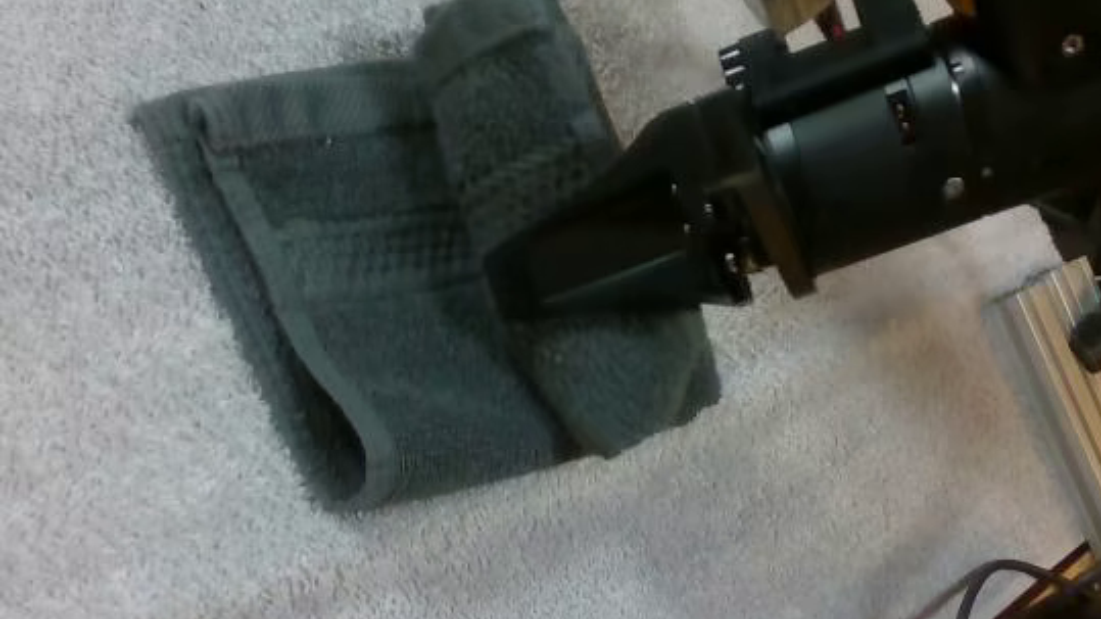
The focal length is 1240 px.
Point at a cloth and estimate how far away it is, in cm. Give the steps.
Position in the image: (348, 193)
Endpoints: (352, 66), (531, 471)
Size in pixels = √((531 − 352)² + (471 − 66)²) = 443 px
Actual size ≈ 13.8 cm
Distance = focal length × actual size ÷ size in pixels = 1240 × 13.8 ÷ 443 = 38.6 cm
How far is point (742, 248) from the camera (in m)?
0.328
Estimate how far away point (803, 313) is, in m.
0.500
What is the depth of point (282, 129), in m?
0.368
